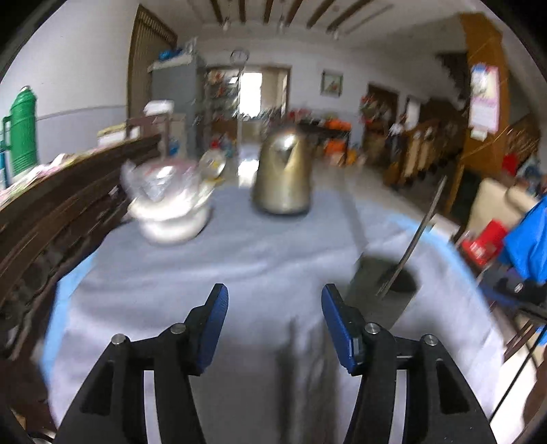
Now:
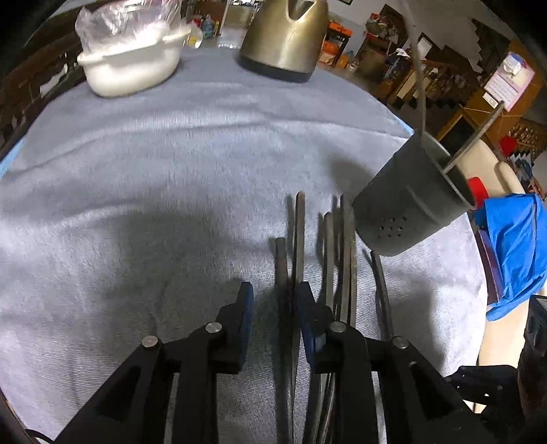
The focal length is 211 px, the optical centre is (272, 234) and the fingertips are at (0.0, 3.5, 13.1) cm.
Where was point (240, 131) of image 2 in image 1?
[256, 278]
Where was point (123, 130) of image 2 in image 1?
[174, 276]
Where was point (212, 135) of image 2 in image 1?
[236, 285]
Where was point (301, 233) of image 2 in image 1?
[294, 343]
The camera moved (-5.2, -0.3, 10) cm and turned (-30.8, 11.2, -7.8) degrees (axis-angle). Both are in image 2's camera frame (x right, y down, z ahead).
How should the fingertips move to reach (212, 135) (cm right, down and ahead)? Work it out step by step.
In image 1: (236, 285)
Lens distortion: too large to triangulate
Depth by eye ≈ 18.8 cm
Right of the camera ≈ -6.0 cm
Down from the camera ≈ -9.9 cm
From the fingertips = (right, down, depth) - fingertips = (-6.0, -9.9, 18.8) - (0.0, 3.5, 13.1) = (-6.0, -13.4, 5.7) cm
Would the fingertips close on that exact spot? no
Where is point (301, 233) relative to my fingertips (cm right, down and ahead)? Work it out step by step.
In image 1: (294, 343)
Lens distortion: large, but it mostly cancels out here
With the camera's turn undone = (294, 343) rotated by (30.8, -11.2, 7.8) degrees = (246, 220)
Disparity in x = 246 - 301 = -55 px
Pixels from centre = 246 - 272 = -26 px
Depth = (focal length × move right - pixels from centre × move ahead) / disparity = (211 × (-5.2) - (-26) × 10) / (-55) = (-1097.2 - (-260)) / (-55) = -837.2 / (-55) = 15.2 cm
Right of the camera = (x - centre x) × depth / focal length = (301 - 272) × 15.2 / 211 = 2.1 cm
Down from the camera = (y - centre y) × depth / focal length = (233 - 234) × 15.2 / 211 = -0.1 cm
From the fingertips = (right, down, depth) - fingertips = (2.1, -0.1, 15.2) - (0.0, 3.5, 13.1) = (2.1, -3.6, 2.1) cm
Would the fingertips close on that exact spot? no
